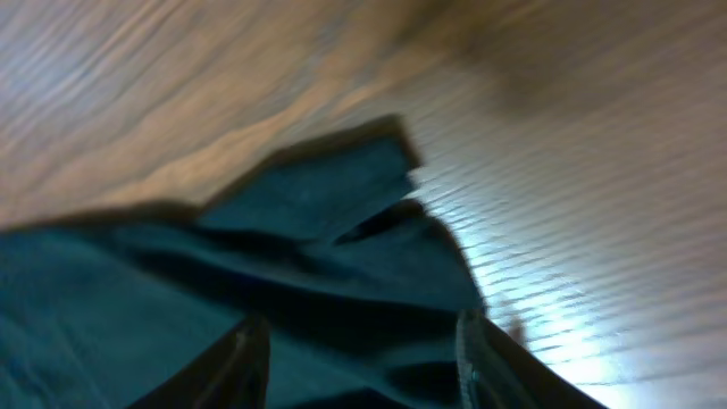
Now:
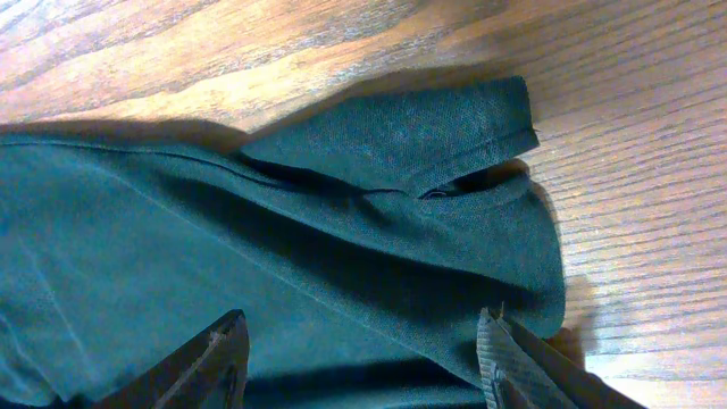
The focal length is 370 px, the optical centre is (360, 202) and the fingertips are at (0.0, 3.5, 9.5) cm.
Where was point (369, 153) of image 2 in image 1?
[288, 212]
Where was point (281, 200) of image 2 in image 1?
[231, 259]
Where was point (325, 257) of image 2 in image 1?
[274, 303]
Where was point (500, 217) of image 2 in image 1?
[407, 252]
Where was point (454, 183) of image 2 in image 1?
[360, 227]
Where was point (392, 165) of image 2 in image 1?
[307, 219]
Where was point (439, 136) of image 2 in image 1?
[336, 191]
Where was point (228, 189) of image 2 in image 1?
[189, 255]
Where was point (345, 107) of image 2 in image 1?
[264, 176]
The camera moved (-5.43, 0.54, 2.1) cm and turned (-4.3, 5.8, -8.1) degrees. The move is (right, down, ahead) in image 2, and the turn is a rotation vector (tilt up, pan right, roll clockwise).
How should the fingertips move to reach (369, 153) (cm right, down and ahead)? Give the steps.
In image 1: (288, 212)
Lens distortion: small
Without the rotation = (288, 212) rotated by (4.3, -5.8, 8.1) degrees = (249, 171)
Shift in x = 249 - 369 = -120 px
Pixels from centre = 249 - 360 = -111 px
Depth = (focal length × move right - pixels from centre × move ahead) / shift = (370 × (-5.43) - (-111) × 2.1) / (-120) = (-2009.1 - (-233.1)) / (-120) = -1776 / (-120) = 14.8 cm
Right of the camera = (x - centre x) × depth / focal length = (369 - 360) × 14.8 / 370 = 0.4 cm
Down from the camera = (y - centre y) × depth / focal length = (153 - 202) × 14.8 / 370 = -2.0 cm
From the fingertips = (right, down, depth) - fingertips = (0.4, -2.0, 14.8) - (0.0, 3.5, 9.5) = (0.4, -5.5, 5.3) cm
If I closed now, would that point be between the fingertips? no
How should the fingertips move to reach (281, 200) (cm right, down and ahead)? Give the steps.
In image 1: (231, 259)
Lens distortion: small
Without the rotation = (231, 259) rotated by (4.3, -5.8, 8.1) degrees = (183, 211)
Shift in x = 183 - 281 = -98 px
Pixels from centre = 183 - 360 = -177 px
Depth = (focal length × move right - pixels from centre × move ahead) / shift = (370 × (-5.43) - (-177) × 2.1) / (-98) = (-2009.1 - (-371.7)) / (-98) = -1637.4 / (-98) = 16.7 cm
Right of the camera = (x - centre x) × depth / focal length = (281 - 360) × 16.7 / 370 = -3.6 cm
Down from the camera = (y - centre y) × depth / focal length = (200 - 202) × 16.7 / 370 = -0.1 cm
From the fingertips = (right, down, depth) - fingertips = (-3.6, -0.1, 16.7) - (0.0, 3.5, 9.5) = (-3.6, -3.6, 7.2) cm
If I closed now, would that point be between the fingertips? no
